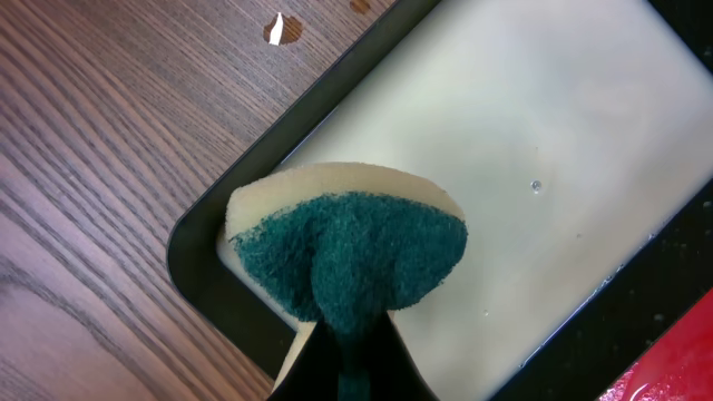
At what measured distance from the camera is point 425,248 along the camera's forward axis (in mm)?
86

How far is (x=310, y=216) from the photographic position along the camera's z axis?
0.078 meters

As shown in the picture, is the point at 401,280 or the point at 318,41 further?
the point at 318,41

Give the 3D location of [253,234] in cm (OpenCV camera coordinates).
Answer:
(-2.2, 0.7, 7.8)

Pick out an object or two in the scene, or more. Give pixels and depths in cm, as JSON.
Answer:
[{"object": "sponge", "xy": [351, 251], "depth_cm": 7.9}]

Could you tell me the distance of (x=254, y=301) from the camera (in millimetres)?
185

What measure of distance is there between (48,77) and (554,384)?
298 millimetres

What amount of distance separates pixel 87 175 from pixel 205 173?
6.1cm

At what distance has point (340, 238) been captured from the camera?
0.079m

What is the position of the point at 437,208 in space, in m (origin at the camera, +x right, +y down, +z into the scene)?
(0.019, 0.002, 0.087)

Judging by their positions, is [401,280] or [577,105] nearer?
[401,280]

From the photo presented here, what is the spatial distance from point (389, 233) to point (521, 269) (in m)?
0.143

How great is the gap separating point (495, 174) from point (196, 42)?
169 mm

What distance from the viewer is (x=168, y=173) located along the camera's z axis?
0.612ft

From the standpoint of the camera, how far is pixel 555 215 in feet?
0.636

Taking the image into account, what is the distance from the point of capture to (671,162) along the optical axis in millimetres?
194

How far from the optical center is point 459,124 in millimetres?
189
